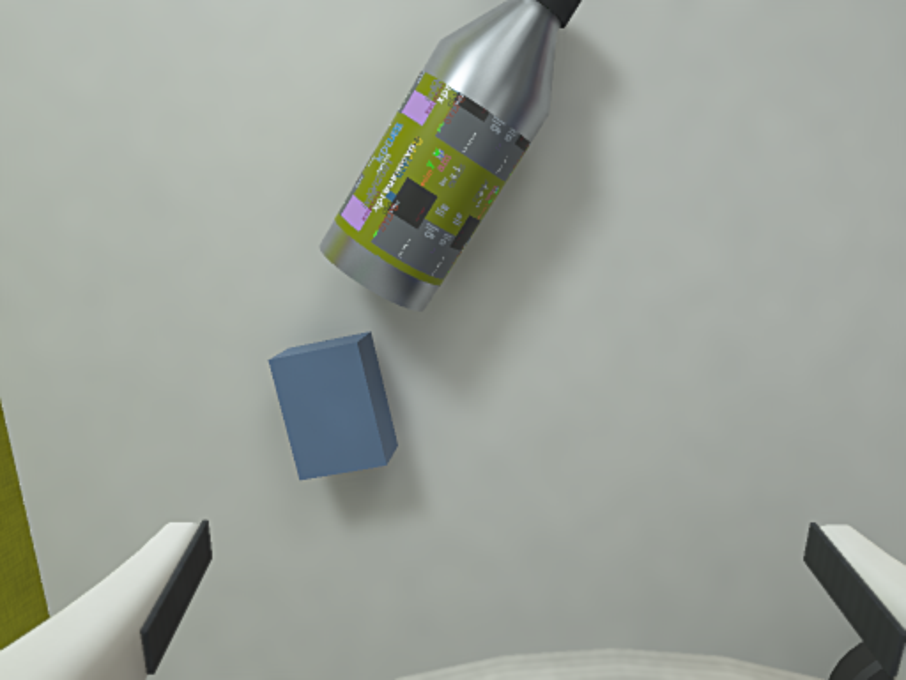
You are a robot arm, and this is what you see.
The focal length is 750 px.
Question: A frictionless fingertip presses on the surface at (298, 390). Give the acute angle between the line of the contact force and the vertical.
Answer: roughly 0°

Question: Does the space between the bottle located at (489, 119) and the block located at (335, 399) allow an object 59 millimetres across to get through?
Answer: no

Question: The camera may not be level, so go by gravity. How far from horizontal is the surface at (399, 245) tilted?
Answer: roughly 12°

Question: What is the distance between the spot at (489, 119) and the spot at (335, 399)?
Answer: roughly 156 millimetres

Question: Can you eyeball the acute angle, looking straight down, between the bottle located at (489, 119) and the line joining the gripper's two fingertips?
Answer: roughly 58°

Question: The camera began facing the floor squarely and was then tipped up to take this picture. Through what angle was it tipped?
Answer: roughly 12°

